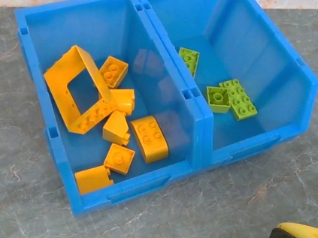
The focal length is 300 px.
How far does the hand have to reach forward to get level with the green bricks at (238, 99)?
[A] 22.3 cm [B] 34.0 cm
B
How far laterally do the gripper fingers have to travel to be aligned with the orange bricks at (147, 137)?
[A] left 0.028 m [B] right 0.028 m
B
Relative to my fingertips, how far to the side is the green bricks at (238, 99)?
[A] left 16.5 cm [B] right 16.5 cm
B
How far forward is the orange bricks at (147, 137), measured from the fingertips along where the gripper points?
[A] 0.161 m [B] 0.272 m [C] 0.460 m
B
